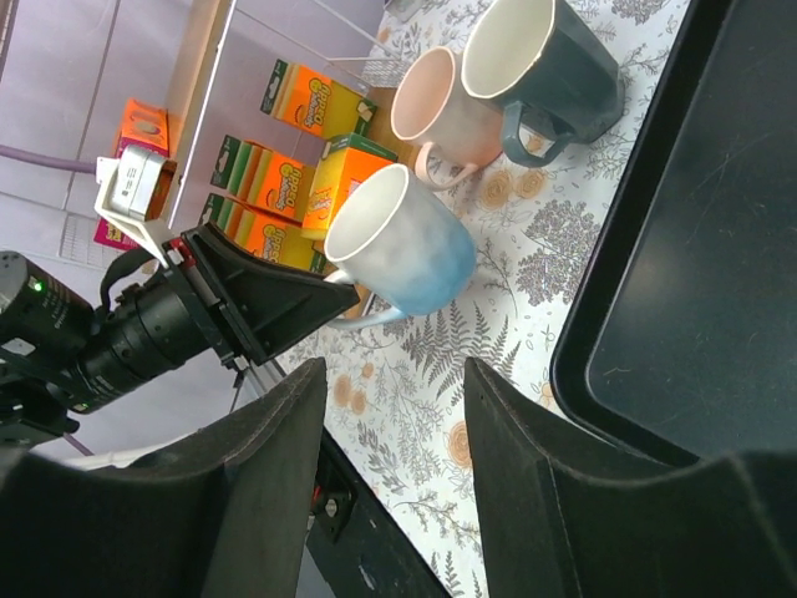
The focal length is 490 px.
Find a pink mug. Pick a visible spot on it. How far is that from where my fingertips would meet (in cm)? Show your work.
Where the fingertips would meet: at (394, 367), depth ≈ 14.9 cm
Pink mug: at (436, 117), depth ≈ 41.6 cm
Ahead = object depth - fingertip depth = 41.6 - 14.9 = 26.7 cm
Right of the fingertips ≈ 3.3 cm
Down from the fingertips ≈ -17.8 cm
Straight-line distance = √(ahead² + right² + down²) = √(26.7² + 3.3² + (-17.8)²) = 32.3 cm
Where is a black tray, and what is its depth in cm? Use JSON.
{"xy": [674, 364], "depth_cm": 30.9}
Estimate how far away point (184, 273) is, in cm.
31.1
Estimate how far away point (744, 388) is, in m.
0.28
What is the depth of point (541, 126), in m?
0.35
